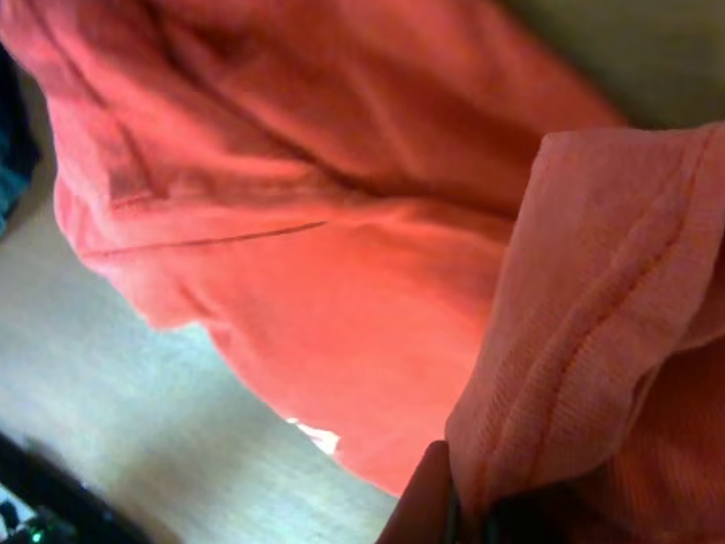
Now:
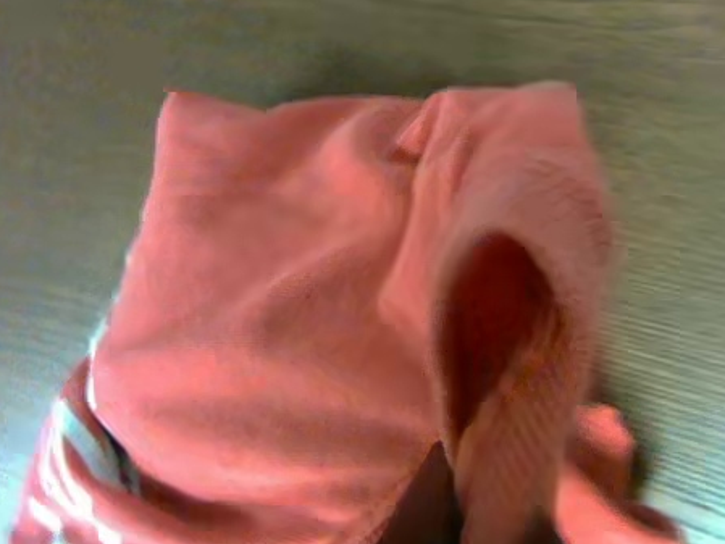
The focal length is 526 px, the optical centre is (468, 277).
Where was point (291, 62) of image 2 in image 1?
out of view
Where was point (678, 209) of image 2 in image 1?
out of view
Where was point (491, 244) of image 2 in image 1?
moved
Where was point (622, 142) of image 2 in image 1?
out of view
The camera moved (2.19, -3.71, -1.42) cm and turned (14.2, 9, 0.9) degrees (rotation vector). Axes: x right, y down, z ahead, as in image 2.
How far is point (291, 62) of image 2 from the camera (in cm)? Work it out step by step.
Match in image 1: out of view, so can't triangulate
Depth by eye ≈ 19.3 cm
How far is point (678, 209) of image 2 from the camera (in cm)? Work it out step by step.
Match in image 1: out of view, so can't triangulate
Depth by eye ≈ 15.6 cm
